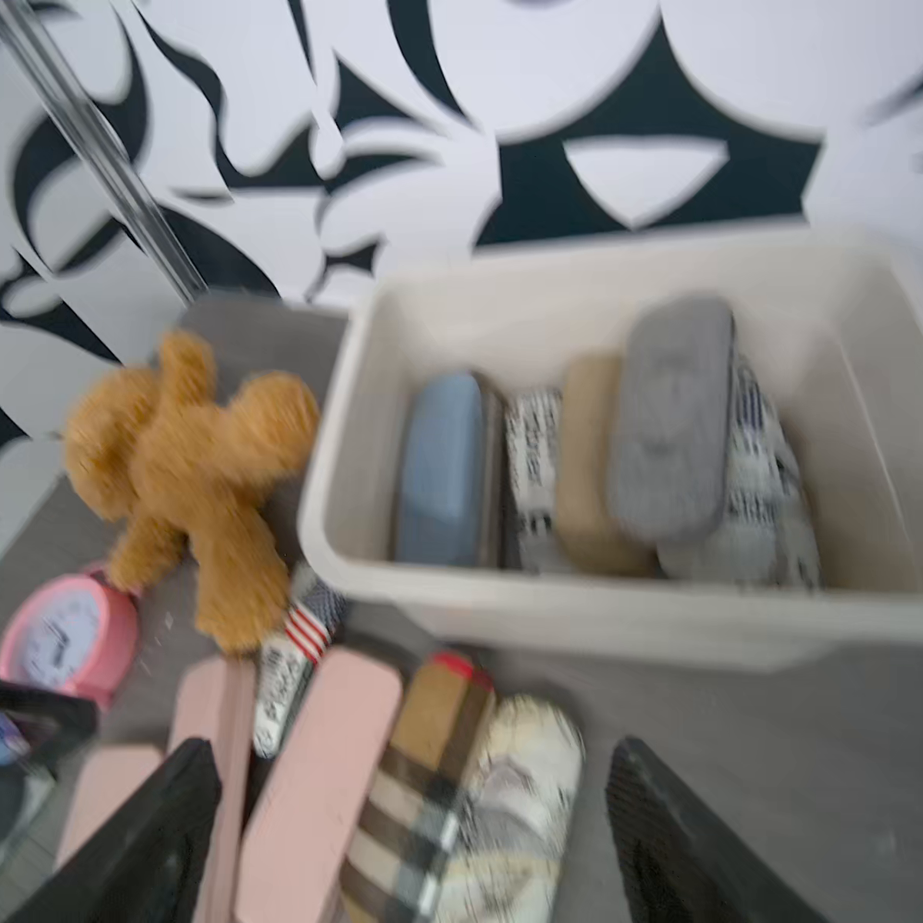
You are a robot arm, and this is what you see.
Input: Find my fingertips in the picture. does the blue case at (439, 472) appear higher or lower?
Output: higher
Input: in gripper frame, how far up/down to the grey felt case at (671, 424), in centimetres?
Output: 2.2 cm down
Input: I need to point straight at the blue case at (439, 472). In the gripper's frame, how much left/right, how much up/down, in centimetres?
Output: 0.7 cm to the right, then 7.5 cm down
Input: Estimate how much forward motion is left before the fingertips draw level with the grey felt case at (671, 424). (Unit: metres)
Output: 0.207 m
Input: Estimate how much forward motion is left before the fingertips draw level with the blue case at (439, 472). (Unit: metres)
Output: 0.253 m
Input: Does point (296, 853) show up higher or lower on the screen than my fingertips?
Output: lower
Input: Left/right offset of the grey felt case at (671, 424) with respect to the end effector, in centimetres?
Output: 13.6 cm to the right
